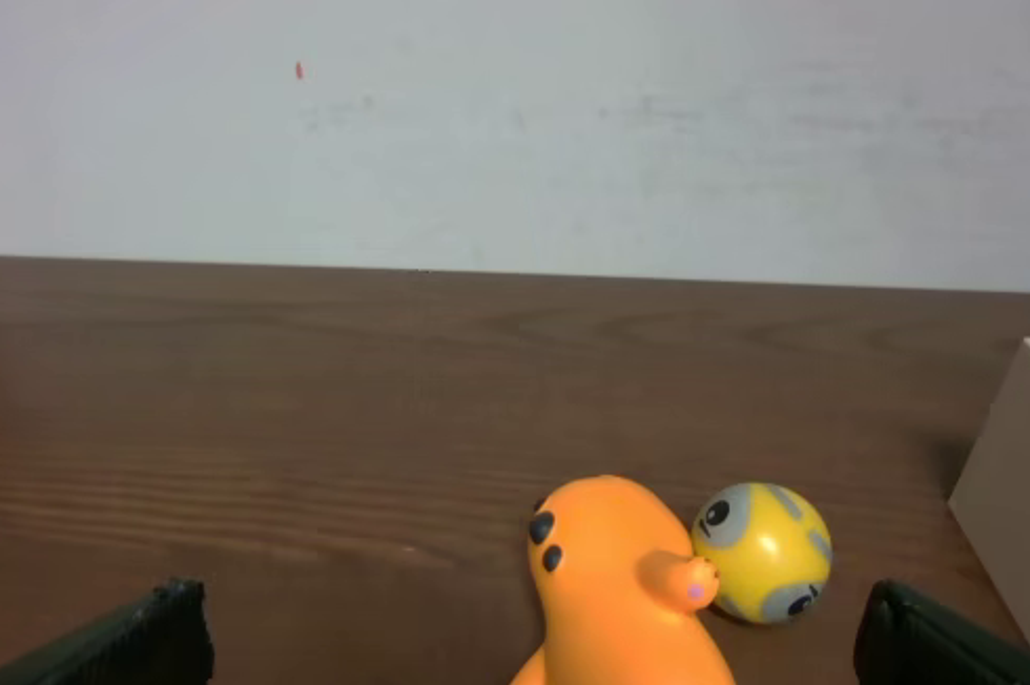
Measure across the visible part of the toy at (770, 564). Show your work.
Actual size: about 5.7 cm
Opposite edges: (738, 485), (792, 615)
Size in the image = sqrt((792 - 738)^2 + (615 - 485)^2) = 141 px
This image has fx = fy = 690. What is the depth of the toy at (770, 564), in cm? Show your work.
Depth = focal length * actual size / size in the image = 690 * 5.7 / 141 = 27.9 cm
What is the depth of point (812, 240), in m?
0.591
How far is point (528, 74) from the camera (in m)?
0.525
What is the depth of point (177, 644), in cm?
8.8
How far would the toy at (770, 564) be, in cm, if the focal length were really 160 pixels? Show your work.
Depth = focal length * actual size / size in the image = 160 * 5.7 / 141 = 6.5 cm
